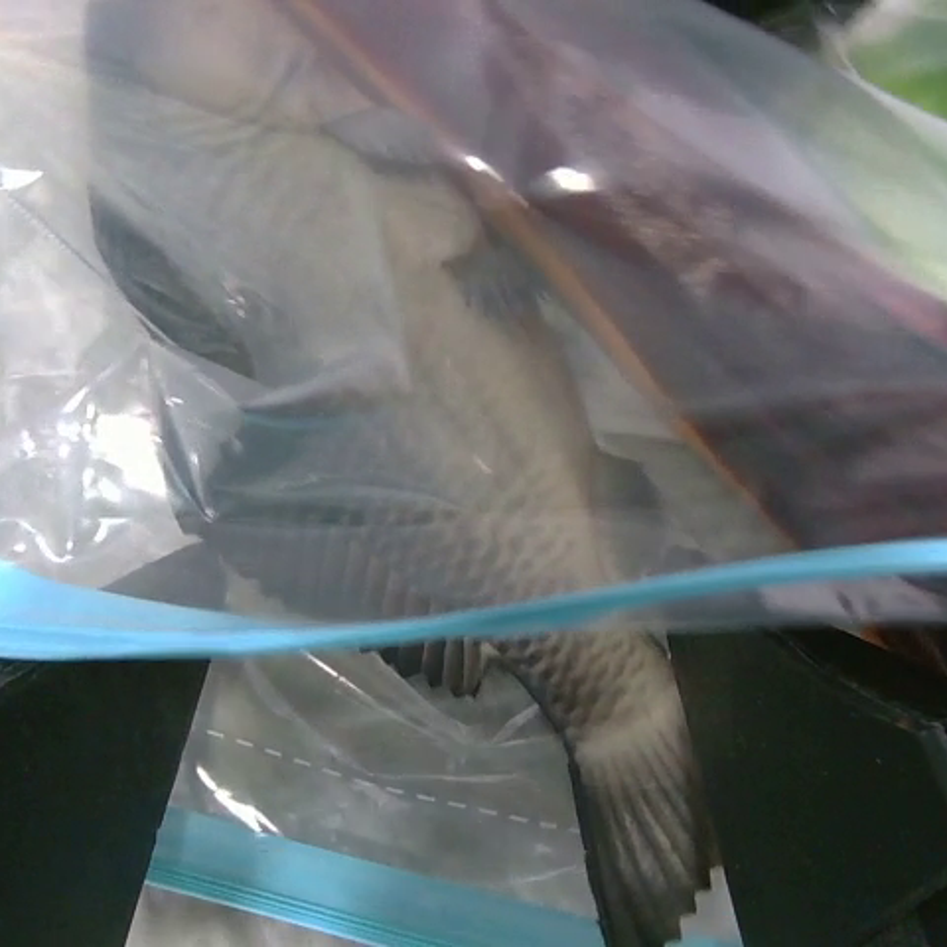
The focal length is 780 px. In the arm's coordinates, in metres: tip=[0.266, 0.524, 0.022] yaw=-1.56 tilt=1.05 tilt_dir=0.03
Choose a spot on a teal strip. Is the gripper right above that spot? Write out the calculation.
Teal strip: at (210, 859)
Where the gripper would land: (437, 565)
Gap right in the image ≈ -0.043 m
Gap up in the image ≈ -0.055 m
Image right, in the arm's axes = (cos(yaw), sin(yaw)) = (cos(-1.56), sin(-1.56)) = (0.011, -1.000)
Image up, in the arm's axes = (-sin(yaw), cos(yaw)) = (1.000, 0.011)
Move = gap right × image right + gap up × image up = -0.043 × (0.011, -1.000) + (-0.055) × (1.000, 0.011) = (-0.055, 0.042) m
Goal = tip + move = (0.266, 0.524) + (-0.055, 0.042) = (0.211, 0.566) m
Distance to move = √((-0.055)² + 0.042²) = 0.069 m
Lined up (within 0.02 m)? 0.069 ≥ 0.02, so no
